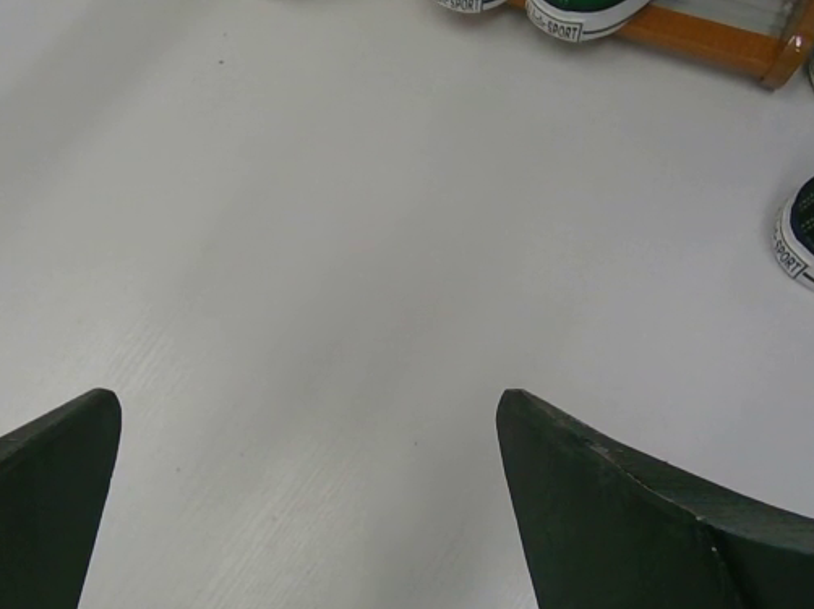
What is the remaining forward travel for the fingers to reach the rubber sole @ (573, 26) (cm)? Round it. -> Roughly 28 cm.
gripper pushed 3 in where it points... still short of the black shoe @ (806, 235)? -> Yes.
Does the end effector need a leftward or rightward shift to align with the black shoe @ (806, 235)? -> Right.
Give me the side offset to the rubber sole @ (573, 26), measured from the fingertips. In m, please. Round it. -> Right 0.15 m.
